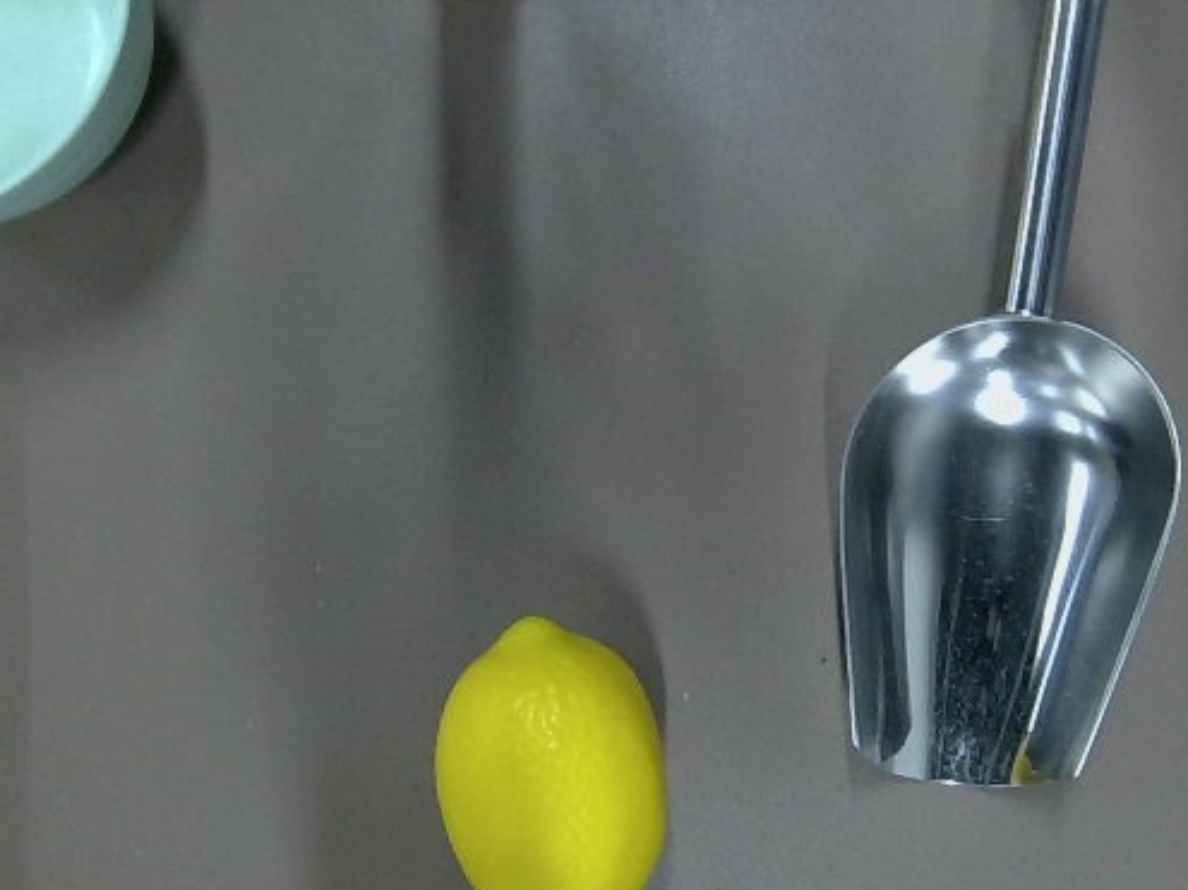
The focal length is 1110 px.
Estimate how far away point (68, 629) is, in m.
0.358
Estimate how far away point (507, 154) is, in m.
0.364
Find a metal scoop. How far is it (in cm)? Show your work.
Position in the image: (1011, 456)
Edges: (916, 352), (1174, 442)
Size in pixels = sqrt((1174 - 916)**2 + (442 - 352)**2) = 273 px
Actual size ~ 7.8 cm
Depth = focal length * actual size / size in pixels = 1110 * 7.8 / 273 = 31.7 cm
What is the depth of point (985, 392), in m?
0.320
